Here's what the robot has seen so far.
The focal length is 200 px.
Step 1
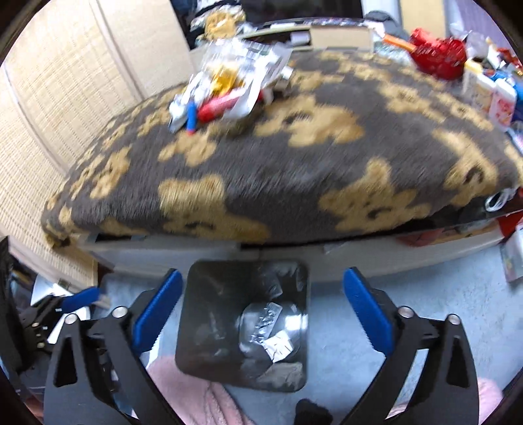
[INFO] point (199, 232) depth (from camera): 24.2 centimetres.
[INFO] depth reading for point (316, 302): 44.8 centimetres.
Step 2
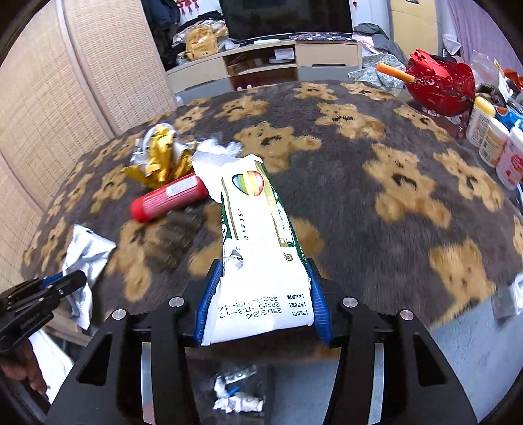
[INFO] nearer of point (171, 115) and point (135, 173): Point (135, 173).
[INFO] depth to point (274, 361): 11.2 centimetres.
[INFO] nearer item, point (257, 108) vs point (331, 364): Point (331, 364).
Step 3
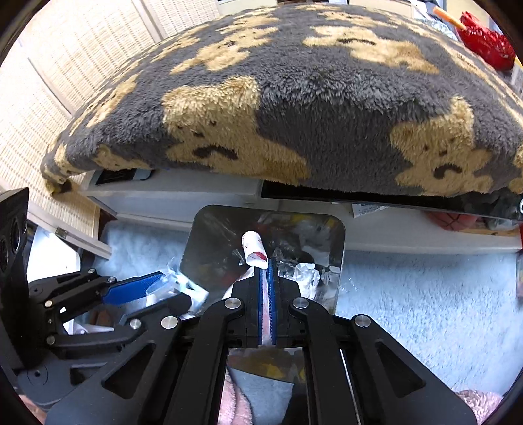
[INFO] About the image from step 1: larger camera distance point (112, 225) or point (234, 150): Point (112, 225).
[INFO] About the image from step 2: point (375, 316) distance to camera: 6.4 centimetres.
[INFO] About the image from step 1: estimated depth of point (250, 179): 17.2 centimetres.
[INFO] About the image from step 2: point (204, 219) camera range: 19.7 centimetres.
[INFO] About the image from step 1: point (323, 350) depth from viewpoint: 37.4 centimetres.
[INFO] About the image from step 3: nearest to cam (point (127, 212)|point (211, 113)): Point (211, 113).
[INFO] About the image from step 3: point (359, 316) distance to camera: 6.7 centimetres.
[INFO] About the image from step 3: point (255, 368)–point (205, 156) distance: 21.8 centimetres.
